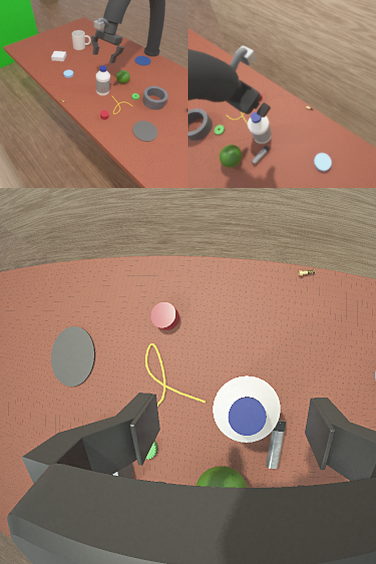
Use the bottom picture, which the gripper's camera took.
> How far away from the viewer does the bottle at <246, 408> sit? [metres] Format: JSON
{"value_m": 0.19}
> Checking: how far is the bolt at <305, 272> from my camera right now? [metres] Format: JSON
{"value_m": 0.30}
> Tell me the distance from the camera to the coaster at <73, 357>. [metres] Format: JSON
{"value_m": 0.38}
